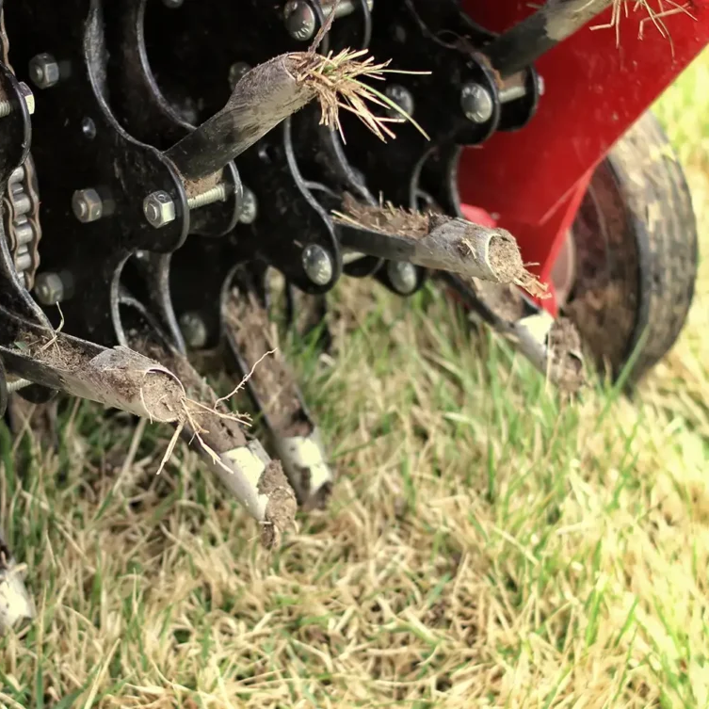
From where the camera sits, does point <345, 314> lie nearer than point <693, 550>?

no

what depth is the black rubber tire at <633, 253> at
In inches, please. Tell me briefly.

38.7 inches or so.

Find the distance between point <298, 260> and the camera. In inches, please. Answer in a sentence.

Its depth is about 33.2 inches.

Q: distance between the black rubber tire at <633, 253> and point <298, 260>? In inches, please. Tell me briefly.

Roughly 9.1 inches.

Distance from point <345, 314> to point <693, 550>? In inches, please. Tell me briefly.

Just about 10.3 inches.

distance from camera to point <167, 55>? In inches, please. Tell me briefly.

Approximately 33.0 inches.

